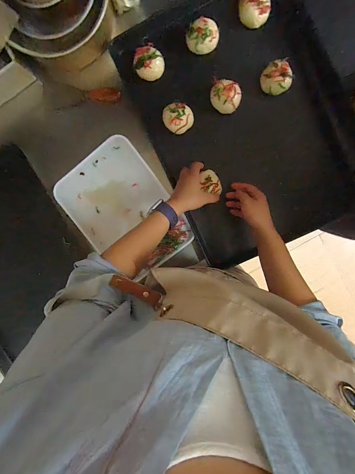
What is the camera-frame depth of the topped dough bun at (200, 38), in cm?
51.9
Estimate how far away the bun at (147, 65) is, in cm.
52.6
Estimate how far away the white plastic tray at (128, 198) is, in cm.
59.0
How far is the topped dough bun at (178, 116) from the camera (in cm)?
54.0
